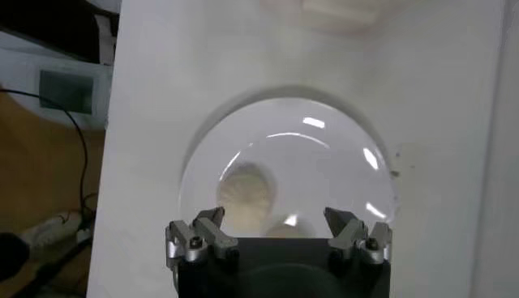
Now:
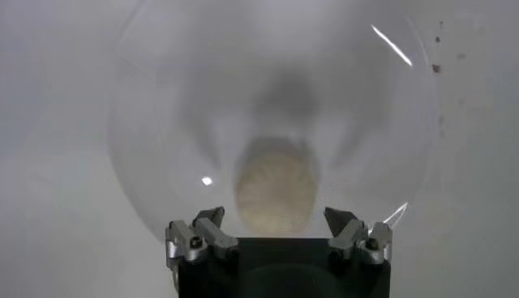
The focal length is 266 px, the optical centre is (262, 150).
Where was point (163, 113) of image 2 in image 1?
[216, 196]
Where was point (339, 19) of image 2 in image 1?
[335, 143]
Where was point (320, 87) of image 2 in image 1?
[320, 184]
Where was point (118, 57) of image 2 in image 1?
[192, 161]
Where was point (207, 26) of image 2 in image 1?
[249, 142]
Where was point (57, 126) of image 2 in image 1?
[143, 199]
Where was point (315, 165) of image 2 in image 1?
[314, 235]
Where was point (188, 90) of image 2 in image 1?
[233, 181]
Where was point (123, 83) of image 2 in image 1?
[193, 176]
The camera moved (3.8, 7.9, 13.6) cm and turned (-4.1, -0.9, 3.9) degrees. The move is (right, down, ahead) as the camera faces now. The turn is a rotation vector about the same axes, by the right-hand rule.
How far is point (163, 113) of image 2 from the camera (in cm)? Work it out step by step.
In image 1: (216, 196)
Lens distortion: small
Without the rotation = (216, 196) rotated by (4.1, 0.9, -3.9) degrees = (223, 179)
Disparity in y = 179 − 113 = 66 px
Pixels from centre = 179 − 150 = 29 px
Depth = (focal length × move down − pixels from centre × move ahead) / disparity = (266 × 7.9 − 29 × 13.6) / 66 = (2101.4 − 394.4) / 66 = 1707 / 66 = 25.9 cm
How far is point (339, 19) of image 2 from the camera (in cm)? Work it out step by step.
In image 1: (335, 143)
Lens distortion: small
Without the rotation = (335, 143) rotated by (4.1, 0.9, -3.9) degrees = (339, 119)
Disparity in y = 119 − 19 = 100 px
Pixels from centre = 119 − 150 = -31 px
Depth = (focal length × move down − pixels from centre × move ahead) / disparity = (266 × 7.9 − (-31) × 13.6) / 100 = (2101.4 − (-421.6)) / 100 = 2523 / 100 = 25.2 cm
